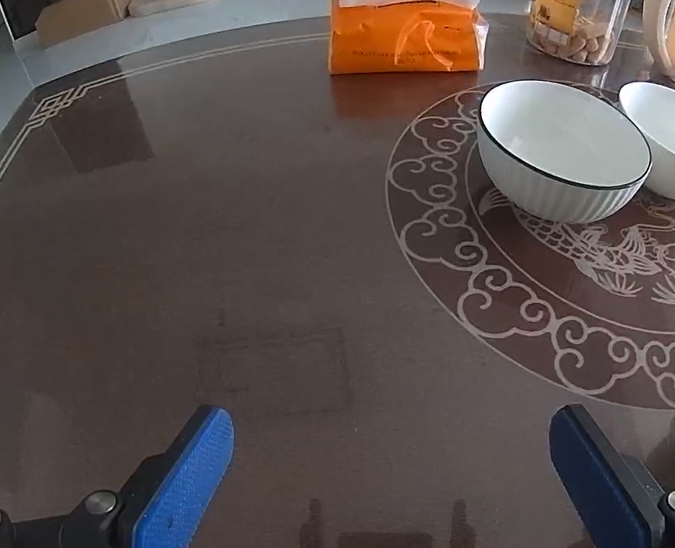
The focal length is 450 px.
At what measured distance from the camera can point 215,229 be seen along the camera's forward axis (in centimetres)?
28.4

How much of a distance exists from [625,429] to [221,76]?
0.45m

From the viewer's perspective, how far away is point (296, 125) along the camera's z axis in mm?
346

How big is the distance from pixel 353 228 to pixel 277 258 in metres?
0.05

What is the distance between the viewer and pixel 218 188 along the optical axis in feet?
1.01

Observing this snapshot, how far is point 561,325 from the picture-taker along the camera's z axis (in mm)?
221

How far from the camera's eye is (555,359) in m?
0.21

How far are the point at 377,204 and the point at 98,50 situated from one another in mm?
2334

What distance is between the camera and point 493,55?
0.41m

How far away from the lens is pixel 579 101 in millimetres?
258

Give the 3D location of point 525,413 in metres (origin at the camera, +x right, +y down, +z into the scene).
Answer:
(0.091, 0.068, 0.195)

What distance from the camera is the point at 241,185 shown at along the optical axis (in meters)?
0.31

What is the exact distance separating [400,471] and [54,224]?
0.32 metres

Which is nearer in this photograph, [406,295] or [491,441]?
[491,441]

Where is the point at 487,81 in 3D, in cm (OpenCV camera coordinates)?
(13.6, -18.3, 37.3)

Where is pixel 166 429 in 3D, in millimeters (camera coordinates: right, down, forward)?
(-89, 78, 207)

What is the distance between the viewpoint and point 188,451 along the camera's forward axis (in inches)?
3.65

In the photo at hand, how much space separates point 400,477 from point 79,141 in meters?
0.41

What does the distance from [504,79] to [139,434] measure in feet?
1.35

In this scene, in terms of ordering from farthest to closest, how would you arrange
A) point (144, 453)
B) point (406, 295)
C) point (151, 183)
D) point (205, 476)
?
point (151, 183)
point (406, 295)
point (144, 453)
point (205, 476)

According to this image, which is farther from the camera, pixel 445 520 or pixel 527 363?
pixel 527 363

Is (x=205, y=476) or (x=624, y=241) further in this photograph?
(x=624, y=241)

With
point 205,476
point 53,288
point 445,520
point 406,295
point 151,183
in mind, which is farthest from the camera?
point 151,183
